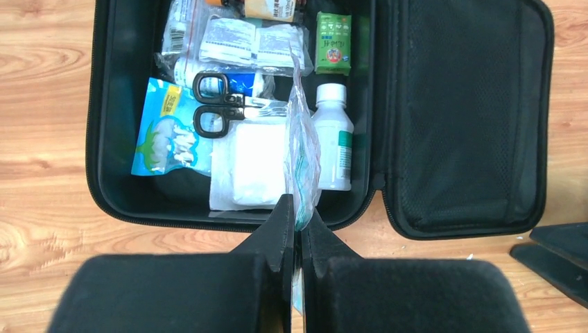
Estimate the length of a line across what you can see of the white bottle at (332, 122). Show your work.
Physical size ≈ 10.2 cm
Edges: (329, 83), (338, 190)
Apparent size = √((338 − 329)² + (190 − 83)²) = 107 px
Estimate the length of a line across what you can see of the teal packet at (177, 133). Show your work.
Physical size ≈ 7.8 cm
Edges: (171, 170), (186, 88)
Apparent size = √((186 − 171)² + (170 − 88)²) = 83 px
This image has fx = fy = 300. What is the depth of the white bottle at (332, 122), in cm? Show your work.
Depth = focal length × physical size ÷ apparent size = 300 × 10.2 ÷ 107 = 28.6 cm
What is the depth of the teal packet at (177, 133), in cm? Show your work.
Depth = focal length × physical size ÷ apparent size = 300 × 7.8 ÷ 83 = 28.2 cm
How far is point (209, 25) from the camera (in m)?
0.285
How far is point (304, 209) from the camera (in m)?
0.122
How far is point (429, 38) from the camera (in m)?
0.247
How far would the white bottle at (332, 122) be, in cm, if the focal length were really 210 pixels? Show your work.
Depth = focal length × physical size ÷ apparent size = 210 × 10.2 ÷ 107 = 20.0 cm
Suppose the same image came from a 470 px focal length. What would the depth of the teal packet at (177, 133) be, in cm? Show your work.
Depth = focal length × physical size ÷ apparent size = 470 × 7.8 ÷ 83 = 44.2 cm
